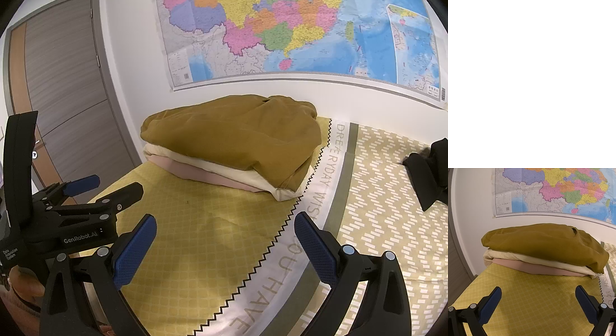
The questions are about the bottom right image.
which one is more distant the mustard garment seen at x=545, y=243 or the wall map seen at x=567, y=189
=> I'd go with the wall map.
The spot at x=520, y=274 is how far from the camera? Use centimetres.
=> The camera is 29 centimetres from the spot at x=520, y=274.
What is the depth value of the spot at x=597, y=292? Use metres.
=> The depth is 0.18 metres.
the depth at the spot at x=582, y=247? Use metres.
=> Estimated at 0.21 metres.
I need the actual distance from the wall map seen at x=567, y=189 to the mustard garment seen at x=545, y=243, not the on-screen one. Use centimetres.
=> 34 centimetres
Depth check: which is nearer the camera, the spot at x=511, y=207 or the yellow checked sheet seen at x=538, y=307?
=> That would be the yellow checked sheet seen at x=538, y=307.
